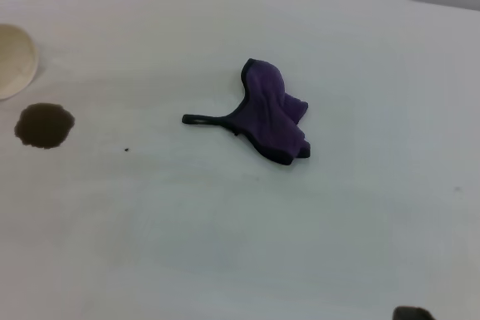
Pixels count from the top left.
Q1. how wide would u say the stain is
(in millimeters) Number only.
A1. 60

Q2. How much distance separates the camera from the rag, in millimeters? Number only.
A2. 585

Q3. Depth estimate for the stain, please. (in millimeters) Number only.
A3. 588

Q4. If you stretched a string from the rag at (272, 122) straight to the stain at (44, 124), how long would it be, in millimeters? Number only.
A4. 264

